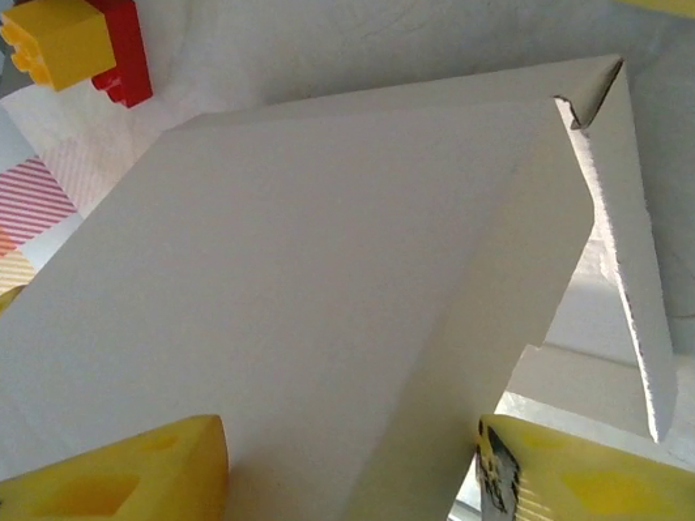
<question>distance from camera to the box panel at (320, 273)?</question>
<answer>11.7 cm</answer>
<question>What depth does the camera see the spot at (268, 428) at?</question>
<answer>9.6 cm</answer>
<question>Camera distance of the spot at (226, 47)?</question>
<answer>24.6 cm</answer>
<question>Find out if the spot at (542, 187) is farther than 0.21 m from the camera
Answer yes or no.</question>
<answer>no</answer>
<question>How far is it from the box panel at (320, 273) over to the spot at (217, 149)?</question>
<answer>9.4 cm</answer>
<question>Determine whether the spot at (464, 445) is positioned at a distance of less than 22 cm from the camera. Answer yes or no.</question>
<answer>yes</answer>
